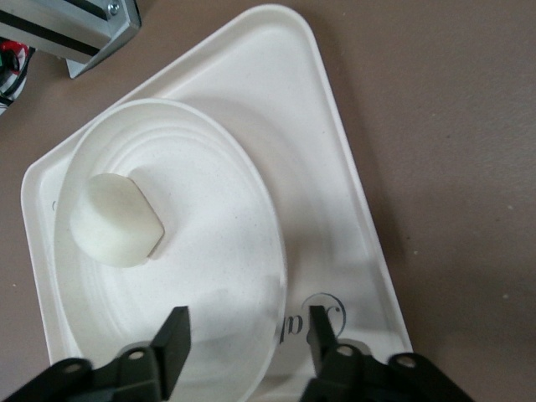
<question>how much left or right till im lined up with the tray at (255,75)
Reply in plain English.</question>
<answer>That's 0.3 centimetres to the right.</answer>
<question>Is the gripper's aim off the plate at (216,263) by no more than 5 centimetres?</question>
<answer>Yes</answer>
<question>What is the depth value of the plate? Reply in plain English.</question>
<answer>That's 20.1 centimetres.</answer>
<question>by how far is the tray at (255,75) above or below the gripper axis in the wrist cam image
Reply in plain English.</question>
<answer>You need 12.8 centimetres up.</answer>
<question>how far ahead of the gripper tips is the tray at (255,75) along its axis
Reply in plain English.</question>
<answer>Around 3.4 centimetres to go.</answer>
